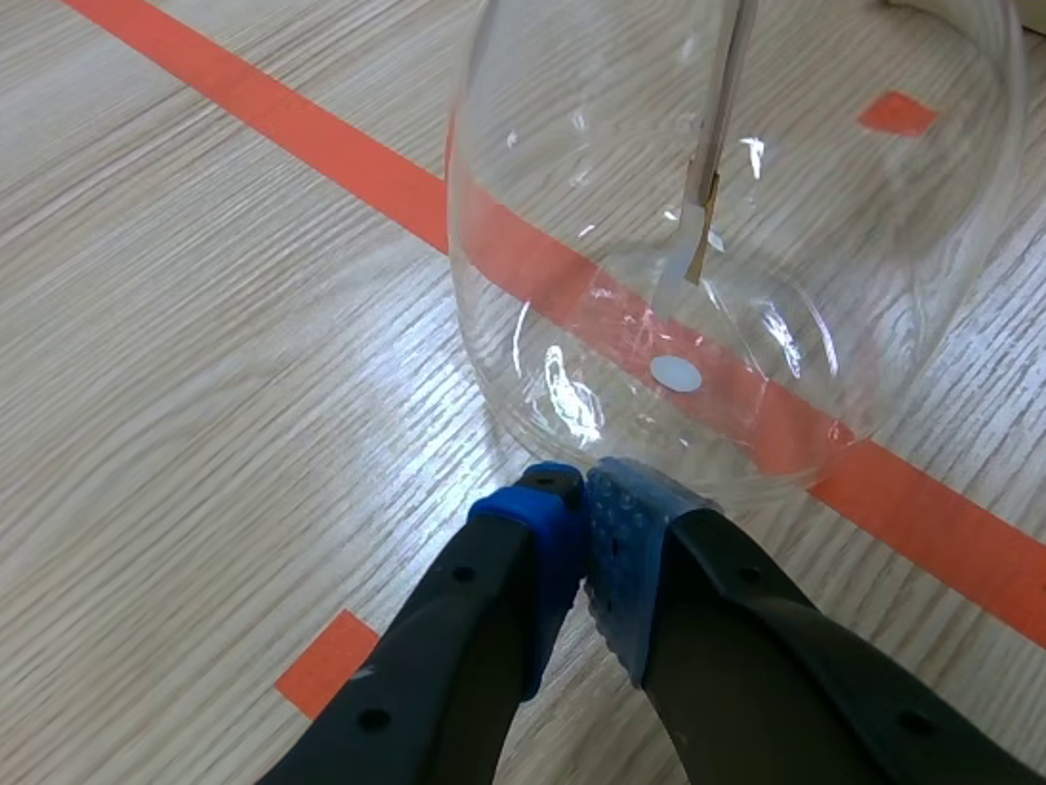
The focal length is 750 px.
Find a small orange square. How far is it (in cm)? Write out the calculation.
Pixel: (894, 113)
Edges: (870, 107), (933, 122)
Span in pixels = √((933 − 870)² + (122 − 107)²) = 65 px
Actual span ≈ 1.8 cm
Distance from the camera = focal length × actual span / span in pixels = 750 × 1.8 / 65 = 20.8 cm
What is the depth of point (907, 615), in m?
0.141
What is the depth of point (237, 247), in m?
0.203
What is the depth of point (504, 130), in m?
0.219
